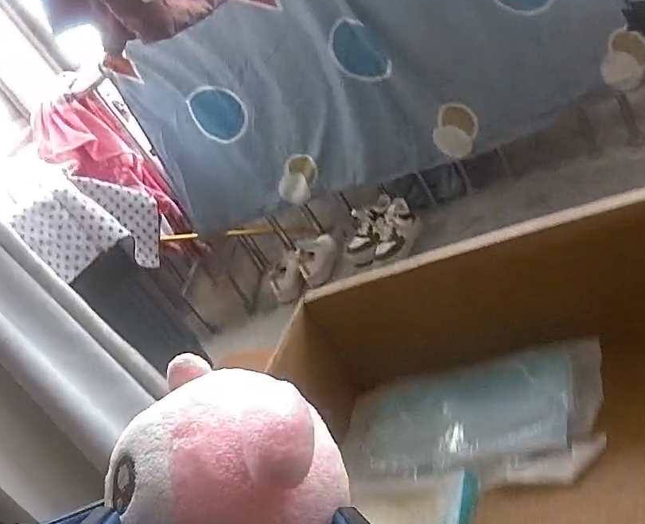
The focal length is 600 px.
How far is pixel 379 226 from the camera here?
5.831 ft

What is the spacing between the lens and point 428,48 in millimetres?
1554

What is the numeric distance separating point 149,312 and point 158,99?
2.431 feet

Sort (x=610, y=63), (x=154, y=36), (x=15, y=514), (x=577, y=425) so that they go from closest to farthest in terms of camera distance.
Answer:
(x=577, y=425), (x=15, y=514), (x=154, y=36), (x=610, y=63)

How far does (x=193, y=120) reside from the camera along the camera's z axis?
73.54 inches

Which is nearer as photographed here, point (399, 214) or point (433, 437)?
point (433, 437)

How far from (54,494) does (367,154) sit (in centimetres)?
127.7

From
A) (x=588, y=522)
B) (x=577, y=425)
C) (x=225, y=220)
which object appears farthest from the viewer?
(x=225, y=220)

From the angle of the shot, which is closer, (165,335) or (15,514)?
(15,514)

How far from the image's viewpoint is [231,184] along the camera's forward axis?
6.459 feet

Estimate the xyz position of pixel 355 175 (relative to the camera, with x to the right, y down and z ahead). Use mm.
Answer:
(104, -270, 1834)

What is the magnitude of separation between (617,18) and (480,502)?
1447 millimetres

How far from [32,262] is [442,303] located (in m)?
0.981

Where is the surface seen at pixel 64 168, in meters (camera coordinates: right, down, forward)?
(-0.864, -0.349, 1.887)

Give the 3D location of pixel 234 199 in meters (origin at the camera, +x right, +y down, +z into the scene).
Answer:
(-0.294, -0.214, 2.002)

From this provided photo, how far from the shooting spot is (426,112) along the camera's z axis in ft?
5.449

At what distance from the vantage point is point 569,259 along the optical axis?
0.394 m

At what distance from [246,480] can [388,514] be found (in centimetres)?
29.2

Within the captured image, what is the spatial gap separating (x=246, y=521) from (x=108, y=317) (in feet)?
4.614

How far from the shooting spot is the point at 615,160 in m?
1.516

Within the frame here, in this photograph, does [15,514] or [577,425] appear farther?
[15,514]

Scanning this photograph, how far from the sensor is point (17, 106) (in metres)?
2.054

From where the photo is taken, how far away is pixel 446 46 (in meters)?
1.537
